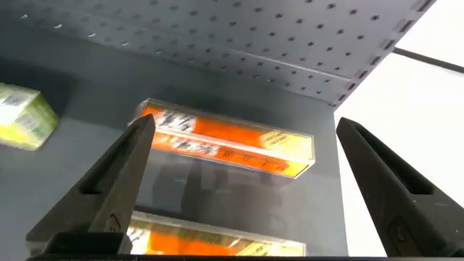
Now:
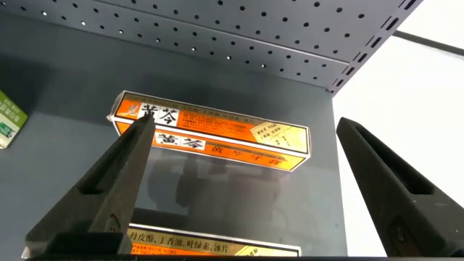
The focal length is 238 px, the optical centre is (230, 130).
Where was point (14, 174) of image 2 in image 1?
[45, 172]
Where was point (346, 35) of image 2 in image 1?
[347, 54]
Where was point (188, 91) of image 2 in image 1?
[201, 102]
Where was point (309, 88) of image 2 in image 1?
[313, 101]
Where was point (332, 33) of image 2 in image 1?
[334, 52]
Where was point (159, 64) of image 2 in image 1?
[175, 77]
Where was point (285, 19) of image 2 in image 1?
[291, 38]
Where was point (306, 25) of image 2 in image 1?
[310, 44]
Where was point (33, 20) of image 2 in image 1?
[65, 36]
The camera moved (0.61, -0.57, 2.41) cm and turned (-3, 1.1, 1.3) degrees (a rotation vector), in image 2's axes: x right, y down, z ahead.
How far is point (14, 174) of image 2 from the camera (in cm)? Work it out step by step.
Match in image 1: (45, 172)
Lens distortion: small
Corrected for the turn = (45, 172) rotated by (3, -1.1, -1.3) degrees = (40, 164)
Shift in x = 40 - 14 = 26 px
Pixels from centre = 40 - 230 = -190 px
Depth = (focal length * move right - pixels from centre * move ahead) / shift = (238 * 0.61 - (-190) * 2.41) / 26 = (145.18 - (-457.9)) / 26 = 603.08 / 26 = 23.2 cm
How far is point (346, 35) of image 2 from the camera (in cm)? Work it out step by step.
Match in image 1: (347, 54)
Lens distortion: small
Corrected for the turn = (347, 54) rotated by (3, -1.1, -1.3) degrees = (342, 38)
Shift in x = 342 - 346 = -4 px, too small to triangulate
Depth by eye ≈ 28.0 cm
